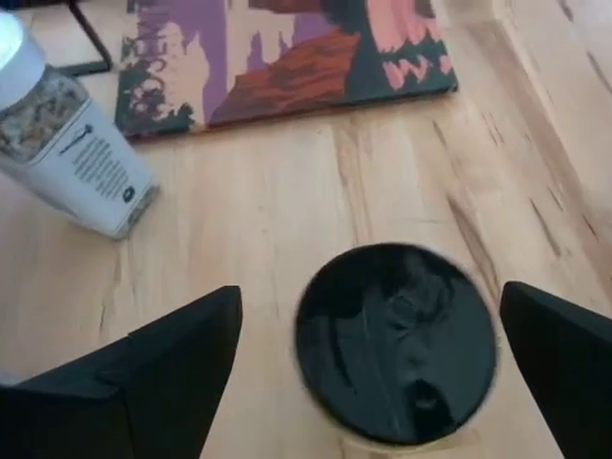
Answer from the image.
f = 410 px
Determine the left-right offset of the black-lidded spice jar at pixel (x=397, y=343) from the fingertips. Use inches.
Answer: right: 0.1 in
